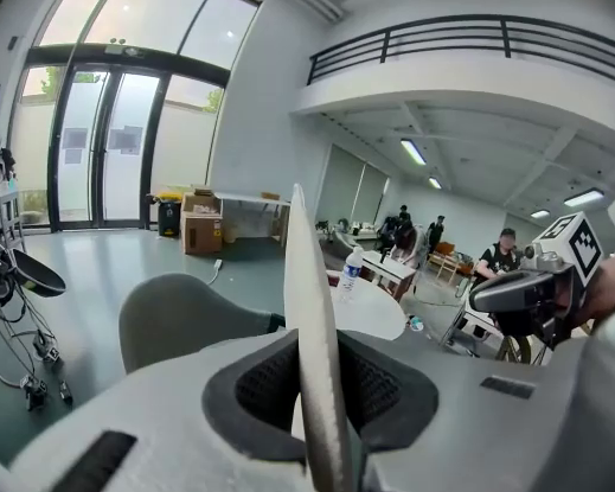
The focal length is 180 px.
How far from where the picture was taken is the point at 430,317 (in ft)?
7.336

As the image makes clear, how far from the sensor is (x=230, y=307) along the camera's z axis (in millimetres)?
528

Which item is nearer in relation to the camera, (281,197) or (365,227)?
(281,197)

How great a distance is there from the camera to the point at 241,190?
290.9cm

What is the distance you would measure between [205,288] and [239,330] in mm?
187

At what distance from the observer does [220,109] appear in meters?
2.231

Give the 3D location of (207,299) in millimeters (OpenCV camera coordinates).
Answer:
(-293, 157, 480)

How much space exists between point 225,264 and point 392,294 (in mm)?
1940

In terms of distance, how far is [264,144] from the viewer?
2.829m

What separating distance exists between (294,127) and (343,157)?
5.153 feet

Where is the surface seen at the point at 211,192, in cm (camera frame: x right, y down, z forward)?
(-138.8, -76.6, 236.0)

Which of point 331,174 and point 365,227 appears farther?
point 365,227

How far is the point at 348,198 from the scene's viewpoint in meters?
4.848

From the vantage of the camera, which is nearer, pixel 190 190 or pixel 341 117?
pixel 190 190

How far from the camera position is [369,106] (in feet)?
7.532

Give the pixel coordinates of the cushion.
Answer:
[314, 298]

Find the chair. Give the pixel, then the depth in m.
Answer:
(177, 314), 0.391 m

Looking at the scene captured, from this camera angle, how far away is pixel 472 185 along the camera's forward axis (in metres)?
3.761

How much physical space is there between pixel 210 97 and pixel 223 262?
104.86 inches
